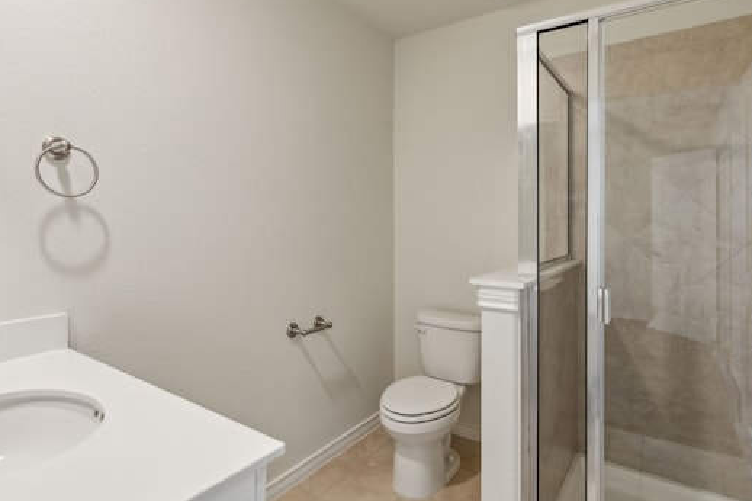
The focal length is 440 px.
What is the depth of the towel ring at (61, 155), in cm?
126.7
